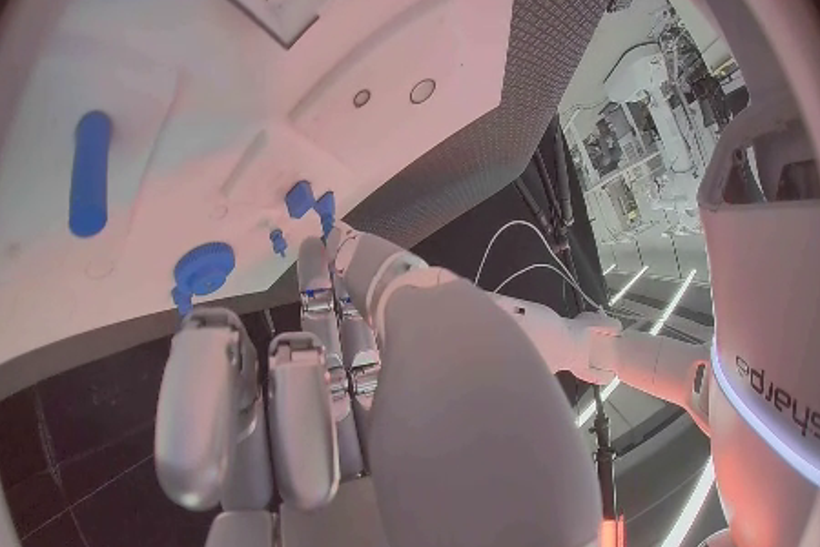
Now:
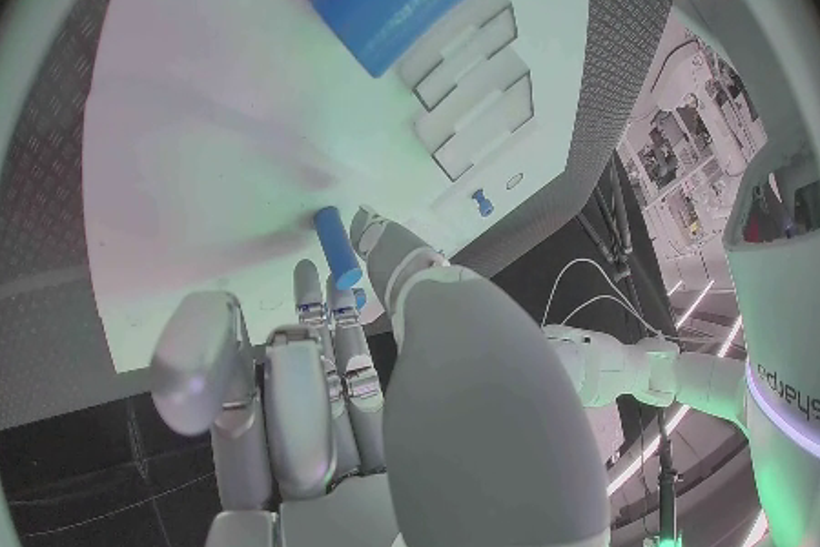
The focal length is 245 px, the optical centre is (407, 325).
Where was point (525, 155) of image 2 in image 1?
[439, 57]
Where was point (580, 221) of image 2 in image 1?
[518, 188]
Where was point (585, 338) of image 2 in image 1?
[520, 308]
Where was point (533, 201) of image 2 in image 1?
[459, 142]
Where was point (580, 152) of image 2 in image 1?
[520, 85]
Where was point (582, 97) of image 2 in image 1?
out of view
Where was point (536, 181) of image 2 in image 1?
[461, 110]
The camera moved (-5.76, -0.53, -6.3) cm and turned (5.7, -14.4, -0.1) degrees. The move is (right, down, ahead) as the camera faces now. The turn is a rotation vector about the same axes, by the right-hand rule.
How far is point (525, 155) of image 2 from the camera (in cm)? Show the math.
Same point in image 1: (439, 57)
Lens distortion: too large to triangulate
Depth ≈ 20.0 cm
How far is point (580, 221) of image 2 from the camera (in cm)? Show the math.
Same point in image 1: (518, 188)
Lens distortion: too large to triangulate
Depth ≈ 61.4 cm
